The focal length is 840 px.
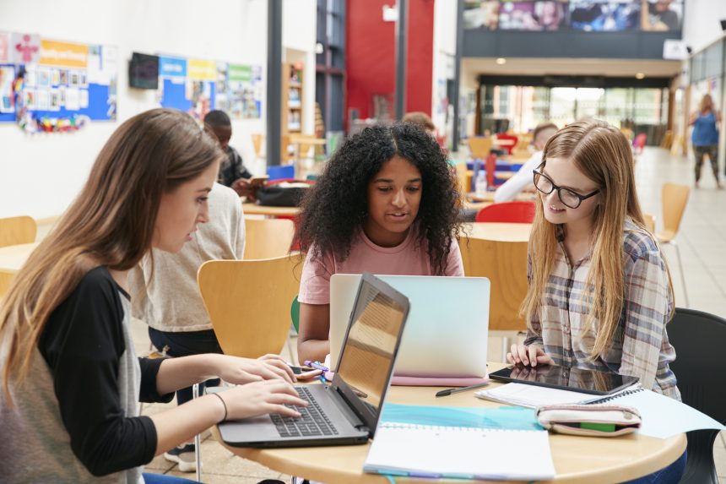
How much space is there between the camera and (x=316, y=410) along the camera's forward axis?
158 centimetres

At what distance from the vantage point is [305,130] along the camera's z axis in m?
18.1

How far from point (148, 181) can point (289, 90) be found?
1605cm

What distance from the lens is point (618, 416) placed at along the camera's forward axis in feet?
5.06

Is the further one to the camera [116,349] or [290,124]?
[290,124]

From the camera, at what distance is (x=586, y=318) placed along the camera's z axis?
6.75 feet

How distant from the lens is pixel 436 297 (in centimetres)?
167

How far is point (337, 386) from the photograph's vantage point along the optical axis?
1678 mm

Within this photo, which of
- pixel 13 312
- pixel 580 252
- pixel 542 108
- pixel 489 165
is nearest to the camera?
pixel 13 312

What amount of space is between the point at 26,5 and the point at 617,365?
24.3 ft

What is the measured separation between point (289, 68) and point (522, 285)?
13.9 meters

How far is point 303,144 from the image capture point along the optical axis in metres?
16.5

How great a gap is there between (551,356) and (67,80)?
25.1 ft

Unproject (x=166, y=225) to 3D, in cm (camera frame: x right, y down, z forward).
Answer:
(-34, -3, 145)

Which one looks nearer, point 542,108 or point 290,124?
point 290,124

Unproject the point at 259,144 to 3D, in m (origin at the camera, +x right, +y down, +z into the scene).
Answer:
(-1.76, -1.65, 14.32)

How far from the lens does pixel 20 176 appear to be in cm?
798

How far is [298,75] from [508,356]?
52.6 feet

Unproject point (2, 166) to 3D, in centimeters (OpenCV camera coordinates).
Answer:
(-329, -69, 769)

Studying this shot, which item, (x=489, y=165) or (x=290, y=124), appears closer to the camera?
(x=489, y=165)

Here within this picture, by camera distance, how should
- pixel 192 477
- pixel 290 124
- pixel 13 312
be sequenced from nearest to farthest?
pixel 13 312 < pixel 192 477 < pixel 290 124

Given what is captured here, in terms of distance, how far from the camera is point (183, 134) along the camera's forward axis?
4.73 ft

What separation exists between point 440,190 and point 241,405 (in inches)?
41.8
